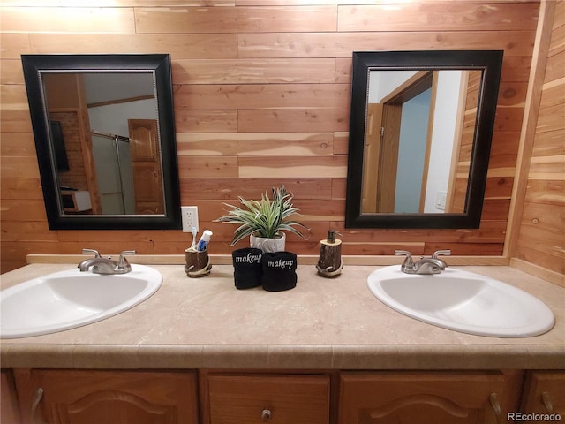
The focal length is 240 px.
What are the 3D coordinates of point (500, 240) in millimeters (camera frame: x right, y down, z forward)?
(980, 129, 1068)

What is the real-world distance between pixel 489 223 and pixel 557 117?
0.46 metres

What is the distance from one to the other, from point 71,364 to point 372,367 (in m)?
0.74

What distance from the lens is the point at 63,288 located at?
94 centimetres

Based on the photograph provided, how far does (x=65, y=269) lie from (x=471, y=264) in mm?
1791

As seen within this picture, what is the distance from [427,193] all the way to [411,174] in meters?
0.12

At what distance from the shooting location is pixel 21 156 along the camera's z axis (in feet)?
3.37

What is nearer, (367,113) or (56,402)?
(56,402)

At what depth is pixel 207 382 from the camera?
612mm

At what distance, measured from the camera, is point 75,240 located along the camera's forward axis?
1.09m

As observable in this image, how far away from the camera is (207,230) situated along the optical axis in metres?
1.07

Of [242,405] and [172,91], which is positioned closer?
[242,405]

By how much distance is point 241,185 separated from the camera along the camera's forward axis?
105 centimetres

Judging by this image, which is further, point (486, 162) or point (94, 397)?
point (486, 162)

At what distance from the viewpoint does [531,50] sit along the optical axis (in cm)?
95

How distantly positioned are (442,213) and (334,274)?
22.5 inches

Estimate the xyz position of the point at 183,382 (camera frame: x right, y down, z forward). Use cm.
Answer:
(-25, 43, 60)

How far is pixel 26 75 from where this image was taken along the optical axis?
96 cm

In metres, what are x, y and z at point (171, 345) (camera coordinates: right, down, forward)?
(-0.28, 0.33, 0.59)

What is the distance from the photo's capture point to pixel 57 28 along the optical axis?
0.95m

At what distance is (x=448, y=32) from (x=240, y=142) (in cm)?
94
